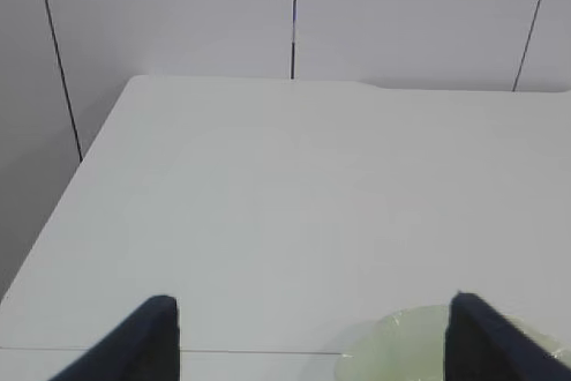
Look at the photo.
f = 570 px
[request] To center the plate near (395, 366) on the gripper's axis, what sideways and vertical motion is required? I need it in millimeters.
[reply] Right by 73 millimeters, then down by 242 millimeters.
